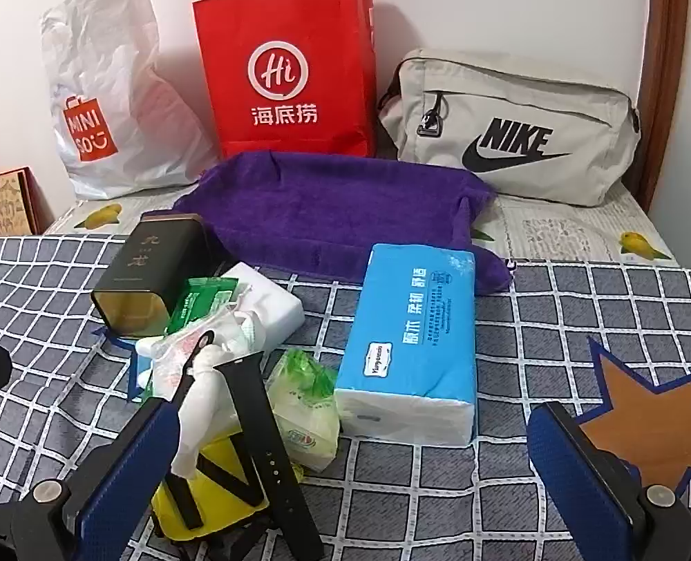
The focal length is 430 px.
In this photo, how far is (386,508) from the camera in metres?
0.24

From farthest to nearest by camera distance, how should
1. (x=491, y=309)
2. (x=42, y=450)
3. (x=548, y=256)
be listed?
(x=548, y=256), (x=491, y=309), (x=42, y=450)

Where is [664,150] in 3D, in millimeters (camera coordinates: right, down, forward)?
(563, -232, 571)

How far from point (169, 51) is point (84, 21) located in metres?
0.22

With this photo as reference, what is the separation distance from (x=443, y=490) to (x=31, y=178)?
103.2 cm

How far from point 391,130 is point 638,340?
423 millimetres

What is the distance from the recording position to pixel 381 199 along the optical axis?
53.0 centimetres

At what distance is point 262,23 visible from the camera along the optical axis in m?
0.48

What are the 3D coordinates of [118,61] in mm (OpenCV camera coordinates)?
(-303, -291, 453)

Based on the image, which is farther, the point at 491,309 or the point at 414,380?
the point at 491,309

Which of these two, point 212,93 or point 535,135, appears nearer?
point 535,135

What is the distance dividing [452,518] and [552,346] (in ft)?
0.58

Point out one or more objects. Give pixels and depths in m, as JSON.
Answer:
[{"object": "blue tissue pack", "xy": [413, 338], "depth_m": 0.275}, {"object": "small green-printed tissue pack", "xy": [306, 407], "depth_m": 0.261}]

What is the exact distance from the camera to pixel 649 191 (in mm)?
625

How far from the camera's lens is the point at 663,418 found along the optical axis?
0.26 meters

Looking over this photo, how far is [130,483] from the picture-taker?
0.08 metres

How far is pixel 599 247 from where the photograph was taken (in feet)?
1.42

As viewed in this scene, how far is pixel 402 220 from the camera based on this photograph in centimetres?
49.0
